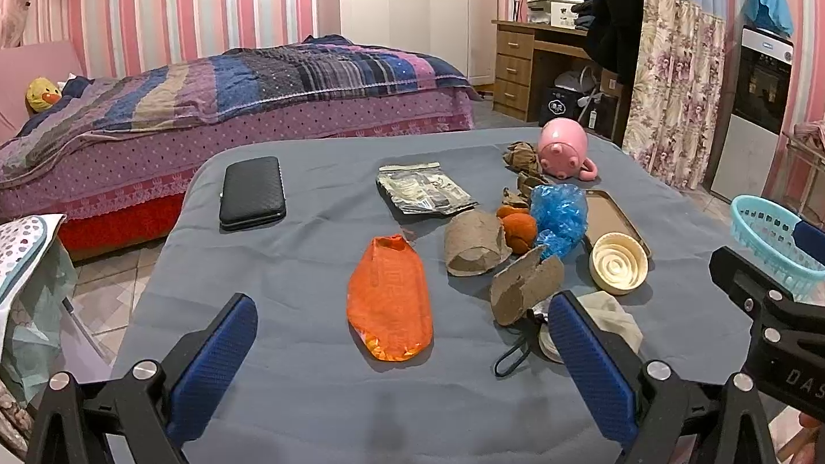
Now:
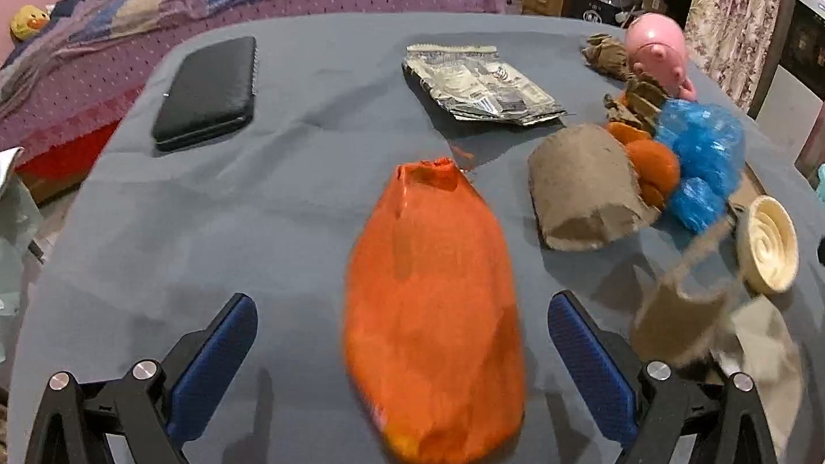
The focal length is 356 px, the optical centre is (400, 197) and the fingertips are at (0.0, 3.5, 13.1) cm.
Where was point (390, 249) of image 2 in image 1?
[368, 276]
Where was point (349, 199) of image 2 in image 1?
[349, 256]
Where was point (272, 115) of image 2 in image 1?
[298, 212]
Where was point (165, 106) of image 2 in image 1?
[224, 202]
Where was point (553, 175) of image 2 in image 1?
[452, 238]
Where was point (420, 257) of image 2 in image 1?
[382, 279]
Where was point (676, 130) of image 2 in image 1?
[537, 204]
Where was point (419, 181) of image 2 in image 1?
[383, 245]
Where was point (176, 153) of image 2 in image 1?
[240, 232]
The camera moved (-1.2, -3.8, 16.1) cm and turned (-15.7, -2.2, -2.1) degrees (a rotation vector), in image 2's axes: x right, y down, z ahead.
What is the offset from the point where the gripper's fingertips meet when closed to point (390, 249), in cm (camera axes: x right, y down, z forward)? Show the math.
In image 1: (368, 276)
Lens distortion: small
Corrected for the turn = (368, 276) rotated by (15.7, 2.2, 2.1) degrees = (381, 176)
Shift in y = 176 - 249 = -73 px
Pixels from centre = 176 - 197 = -21 px
Depth = (focal length × move down - pixels from centre × move ahead) / shift = (356 × (-3.8) - (-21) × 16.1) / (-73) = (-1352.8 - (-338.1)) / (-73) = -1014.7 / (-73) = 13.9 cm
Right of the camera = (x - centre x) × depth / focal length = (390 - 400) × 13.9 / 356 = -0.4 cm
Down from the camera = (y - centre y) × depth / focal length = (249 - 197) × 13.9 / 356 = 2.0 cm
Offset = (right, down, depth) - fingertips = (-0.4, 2.0, 13.9) - (0.0, 3.5, 13.1) = (-0.4, -1.5, 0.8) cm
Between the fingers? maybe
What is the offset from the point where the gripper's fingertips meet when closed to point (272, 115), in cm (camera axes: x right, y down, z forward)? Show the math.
In image 1: (298, 212)
Lens distortion: too large to triangulate
Depth by eye ≈ 23.2 cm
Right of the camera ≈ -8.9 cm
Down from the camera ≈ -5.7 cm
Offset = (right, down, depth) - fingertips = (-8.9, -5.7, 23.2) - (0.0, 3.5, 13.1) = (-8.9, -9.2, 10.1) cm
Between the fingers? no
